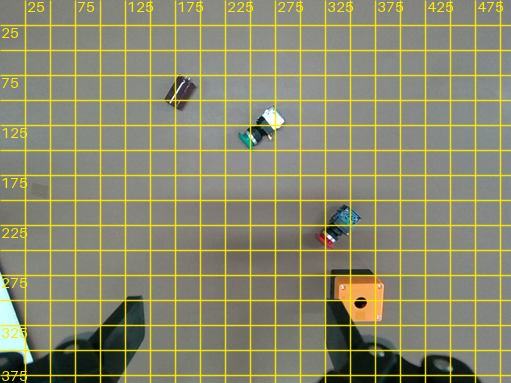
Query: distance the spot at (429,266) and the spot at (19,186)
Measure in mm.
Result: Approximately 780 mm
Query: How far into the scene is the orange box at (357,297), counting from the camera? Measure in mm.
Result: Approximately 529 mm
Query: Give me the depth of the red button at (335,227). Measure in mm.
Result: Approximately 552 mm
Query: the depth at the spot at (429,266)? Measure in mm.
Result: Approximately 583 mm
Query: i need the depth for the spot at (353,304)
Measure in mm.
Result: Approximately 532 mm
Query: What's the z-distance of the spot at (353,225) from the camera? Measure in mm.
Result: Approximately 544 mm
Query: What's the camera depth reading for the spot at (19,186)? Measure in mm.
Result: Approximately 564 mm
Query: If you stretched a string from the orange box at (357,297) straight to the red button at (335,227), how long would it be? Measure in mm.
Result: Approximately 124 mm
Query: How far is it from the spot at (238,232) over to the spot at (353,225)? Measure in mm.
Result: Approximately 209 mm
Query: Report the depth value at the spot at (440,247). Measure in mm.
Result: Approximately 577 mm
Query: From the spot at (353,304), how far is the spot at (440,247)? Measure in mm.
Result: Approximately 204 mm
